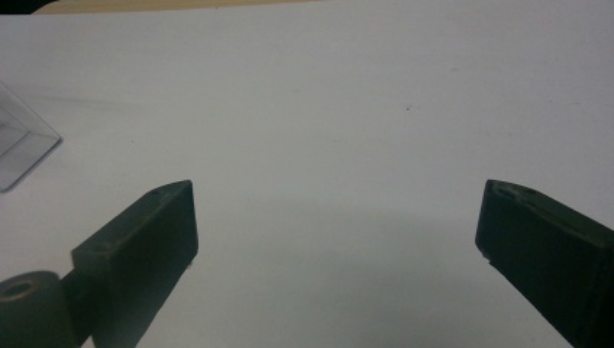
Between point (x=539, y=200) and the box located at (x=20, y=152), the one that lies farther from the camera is the box located at (x=20, y=152).
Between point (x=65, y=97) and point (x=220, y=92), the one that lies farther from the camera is point (x=65, y=97).
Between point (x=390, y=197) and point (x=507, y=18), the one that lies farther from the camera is point (x=507, y=18).
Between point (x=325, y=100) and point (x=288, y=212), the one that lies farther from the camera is point (x=325, y=100).
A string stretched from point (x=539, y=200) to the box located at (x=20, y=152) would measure 14 inches.
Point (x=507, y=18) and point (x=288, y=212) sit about 10 inches from each other.
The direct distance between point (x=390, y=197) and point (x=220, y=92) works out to 7 inches.
